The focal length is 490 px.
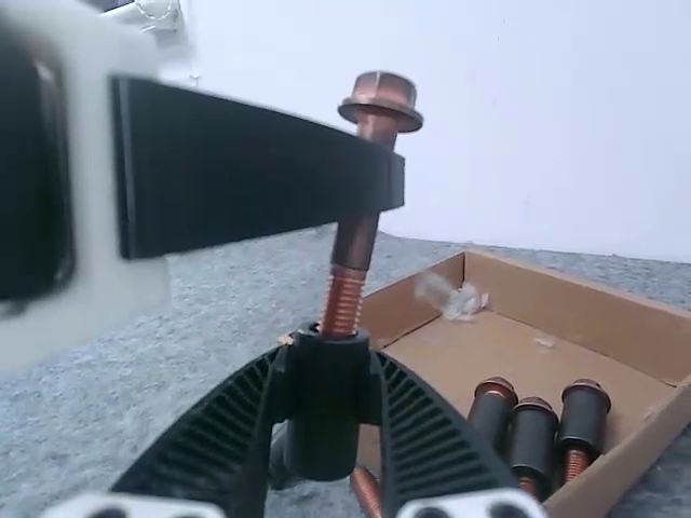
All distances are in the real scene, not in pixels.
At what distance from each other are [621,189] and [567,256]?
0.221 feet

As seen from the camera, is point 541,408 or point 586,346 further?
point 586,346

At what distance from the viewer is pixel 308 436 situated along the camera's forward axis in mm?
119

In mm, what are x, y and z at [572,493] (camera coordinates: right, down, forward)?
(70, 76, 158)

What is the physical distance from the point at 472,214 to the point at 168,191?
419 mm

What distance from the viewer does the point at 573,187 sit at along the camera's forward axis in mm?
405

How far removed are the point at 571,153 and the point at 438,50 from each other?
0.469 ft

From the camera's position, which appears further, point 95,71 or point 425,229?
point 425,229

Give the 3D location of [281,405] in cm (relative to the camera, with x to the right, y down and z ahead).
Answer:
(-1.8, 3.4, 11.4)

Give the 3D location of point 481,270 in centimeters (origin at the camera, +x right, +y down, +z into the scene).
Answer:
(8.3, 0.7, 32.5)

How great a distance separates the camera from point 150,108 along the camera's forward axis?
64 mm

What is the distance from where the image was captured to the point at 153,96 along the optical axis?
0.06 meters

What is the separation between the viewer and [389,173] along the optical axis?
111mm

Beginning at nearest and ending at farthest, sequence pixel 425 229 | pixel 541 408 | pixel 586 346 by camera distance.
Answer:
1. pixel 541 408
2. pixel 586 346
3. pixel 425 229

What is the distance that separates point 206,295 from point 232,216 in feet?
1.24

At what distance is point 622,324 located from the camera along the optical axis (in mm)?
262

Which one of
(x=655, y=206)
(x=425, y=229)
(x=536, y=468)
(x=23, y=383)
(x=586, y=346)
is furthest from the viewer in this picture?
(x=425, y=229)

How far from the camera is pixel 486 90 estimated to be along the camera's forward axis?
414 millimetres

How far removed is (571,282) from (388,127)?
20.1cm

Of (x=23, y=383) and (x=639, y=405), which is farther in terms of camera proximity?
(x=23, y=383)

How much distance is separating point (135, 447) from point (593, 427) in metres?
0.22

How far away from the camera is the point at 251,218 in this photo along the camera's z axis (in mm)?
79

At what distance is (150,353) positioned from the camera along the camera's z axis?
0.35m
